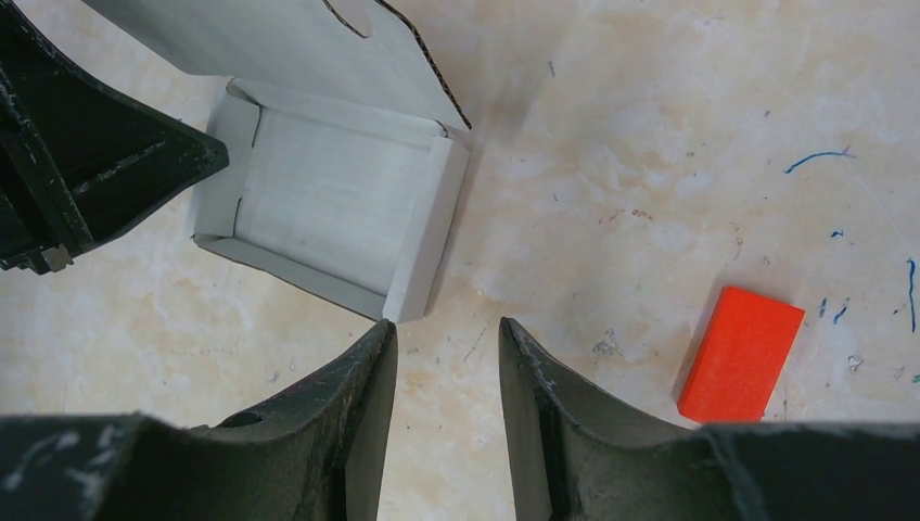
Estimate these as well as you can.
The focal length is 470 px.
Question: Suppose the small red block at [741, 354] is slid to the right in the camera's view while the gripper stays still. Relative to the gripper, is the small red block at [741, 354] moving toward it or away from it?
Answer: Away from it

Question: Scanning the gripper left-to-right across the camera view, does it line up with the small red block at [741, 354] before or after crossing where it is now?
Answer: After

